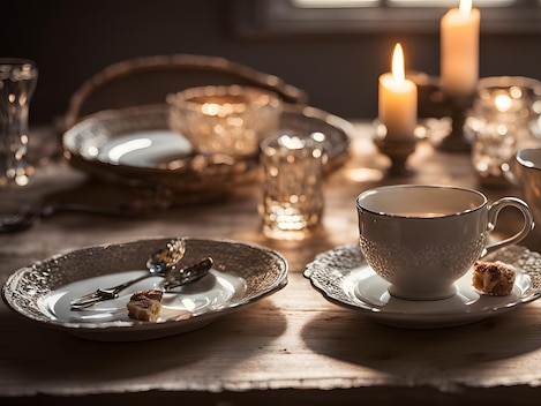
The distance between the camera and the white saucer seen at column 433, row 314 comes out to 91.7 cm.
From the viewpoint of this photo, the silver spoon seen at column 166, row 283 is 99.1 cm away.
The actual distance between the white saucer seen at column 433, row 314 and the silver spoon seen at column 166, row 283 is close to 17.7 cm.
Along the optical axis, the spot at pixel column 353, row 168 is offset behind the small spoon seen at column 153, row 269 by 31.4 cm.
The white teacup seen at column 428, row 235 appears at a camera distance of 93.6 cm.
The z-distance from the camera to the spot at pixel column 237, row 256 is 102.5 cm.
